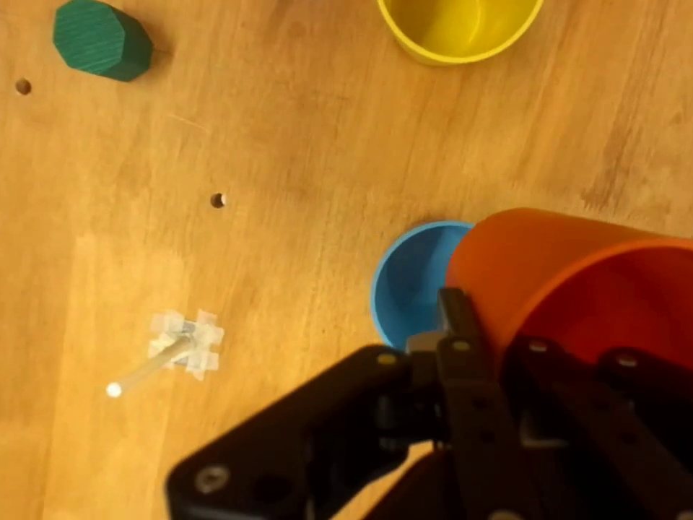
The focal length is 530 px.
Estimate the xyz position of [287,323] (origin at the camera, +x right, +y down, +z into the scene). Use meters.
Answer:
(-0.039, 0.043, 0.355)

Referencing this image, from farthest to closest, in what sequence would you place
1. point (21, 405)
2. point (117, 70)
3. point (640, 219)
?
1. point (21, 405)
2. point (640, 219)
3. point (117, 70)

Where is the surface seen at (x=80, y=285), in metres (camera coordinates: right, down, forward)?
(-0.174, 0.017, 0.357)

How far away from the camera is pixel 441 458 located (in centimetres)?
9.0

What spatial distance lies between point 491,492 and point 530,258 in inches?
3.31

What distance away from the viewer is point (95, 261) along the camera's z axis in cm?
35.2

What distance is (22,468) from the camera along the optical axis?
1.273 ft

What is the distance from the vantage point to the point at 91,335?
14.32 inches

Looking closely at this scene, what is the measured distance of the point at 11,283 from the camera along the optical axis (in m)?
0.358

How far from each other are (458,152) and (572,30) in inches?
3.76

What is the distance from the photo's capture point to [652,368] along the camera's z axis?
11.4 cm

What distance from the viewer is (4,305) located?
0.362 meters

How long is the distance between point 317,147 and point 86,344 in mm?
205

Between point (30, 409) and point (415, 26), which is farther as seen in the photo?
point (30, 409)

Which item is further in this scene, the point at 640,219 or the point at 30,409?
the point at 30,409

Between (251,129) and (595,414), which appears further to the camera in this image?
(251,129)

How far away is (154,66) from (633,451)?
326 millimetres

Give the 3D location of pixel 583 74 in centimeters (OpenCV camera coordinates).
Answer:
(14.2, -11.1, 31.3)

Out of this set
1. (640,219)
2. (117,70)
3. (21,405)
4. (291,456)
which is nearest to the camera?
(291,456)

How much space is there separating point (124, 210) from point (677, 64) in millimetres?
351

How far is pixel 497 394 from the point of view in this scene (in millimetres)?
100

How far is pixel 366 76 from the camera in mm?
319

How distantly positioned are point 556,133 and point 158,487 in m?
0.363
